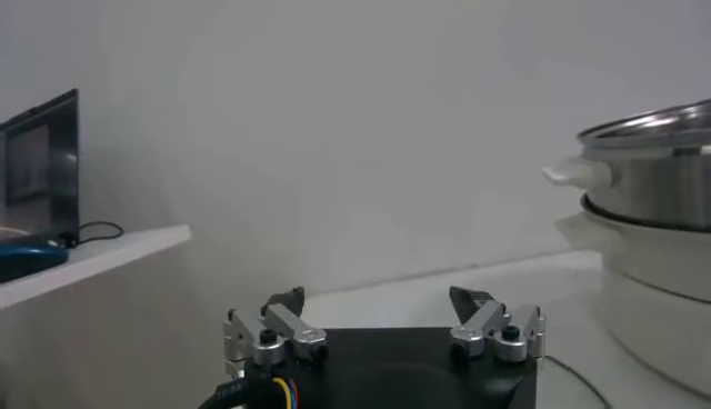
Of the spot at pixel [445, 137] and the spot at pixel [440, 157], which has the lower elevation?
Of the spot at pixel [445, 137] and the spot at pixel [440, 157], the spot at pixel [440, 157] is lower.

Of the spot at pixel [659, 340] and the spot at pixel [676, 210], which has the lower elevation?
The one that's lower is the spot at pixel [659, 340].

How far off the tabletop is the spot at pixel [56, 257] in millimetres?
Measured up from the tabletop, the spot at pixel [56, 257] is at 218 mm.

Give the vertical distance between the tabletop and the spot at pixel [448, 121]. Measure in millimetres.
The spot at pixel [448, 121] is 269 mm above the tabletop.

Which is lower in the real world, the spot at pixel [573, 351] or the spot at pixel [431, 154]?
The one that's lower is the spot at pixel [573, 351].

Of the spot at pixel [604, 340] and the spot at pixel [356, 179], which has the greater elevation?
Of the spot at pixel [604, 340] and the spot at pixel [356, 179], the spot at pixel [356, 179] is higher.

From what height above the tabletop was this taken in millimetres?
The camera is 261 mm above the tabletop.

